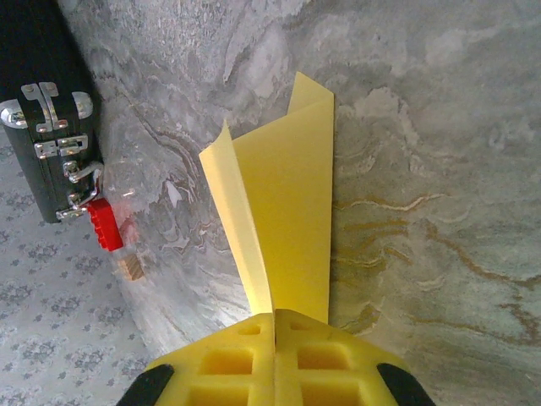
The z-distance from the camera to point (107,178) is 37.1 cm.
Point (28,293) lies at roughly 60.9 cm from the camera.
Between point (73,325) and point (90,188), the one that lies farther from the camera is point (73,325).
Between point (229,272) and point (22,370), the one closer to the camera is point (229,272).
The range from the camera to point (474,109) is 6.5 cm.
In the real scene, point (474,109) and point (28,293) are separated by 75.9 cm, point to point.
